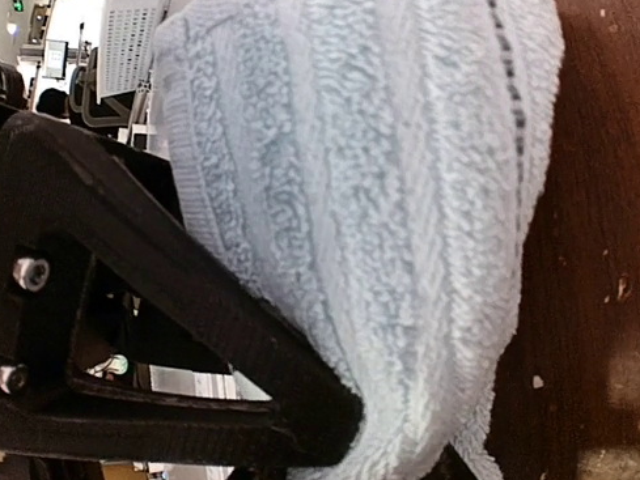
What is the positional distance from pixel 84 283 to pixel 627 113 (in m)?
0.104

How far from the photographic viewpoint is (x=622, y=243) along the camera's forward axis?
0.215ft

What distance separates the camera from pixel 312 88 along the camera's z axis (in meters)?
0.065

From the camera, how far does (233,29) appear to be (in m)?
0.068

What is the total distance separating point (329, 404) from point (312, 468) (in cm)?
1.8

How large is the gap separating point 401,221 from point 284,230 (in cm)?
2.0

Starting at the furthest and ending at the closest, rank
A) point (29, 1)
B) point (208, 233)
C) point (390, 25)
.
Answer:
point (29, 1)
point (208, 233)
point (390, 25)

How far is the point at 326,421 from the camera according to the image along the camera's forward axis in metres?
0.072

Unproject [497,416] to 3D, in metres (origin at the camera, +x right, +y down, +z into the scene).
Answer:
(0.040, 0.041, 0.091)

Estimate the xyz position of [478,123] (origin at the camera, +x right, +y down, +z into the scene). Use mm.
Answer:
(23, -17, 60)

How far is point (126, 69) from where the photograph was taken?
724 millimetres

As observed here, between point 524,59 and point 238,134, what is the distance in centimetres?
4.8

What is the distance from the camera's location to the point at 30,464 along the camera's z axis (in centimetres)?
10.5

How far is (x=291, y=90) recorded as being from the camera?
0.219ft

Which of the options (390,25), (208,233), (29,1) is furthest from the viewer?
(29,1)

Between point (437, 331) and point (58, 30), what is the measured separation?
13.258 ft

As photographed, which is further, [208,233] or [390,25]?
[208,233]

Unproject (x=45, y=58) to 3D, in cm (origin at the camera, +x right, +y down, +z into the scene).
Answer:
(-228.1, -143.9, 295.0)

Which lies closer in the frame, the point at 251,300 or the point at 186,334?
the point at 251,300

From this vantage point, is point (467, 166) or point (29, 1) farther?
point (29, 1)

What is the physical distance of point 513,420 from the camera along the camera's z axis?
0.285 ft

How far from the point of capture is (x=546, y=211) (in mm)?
80
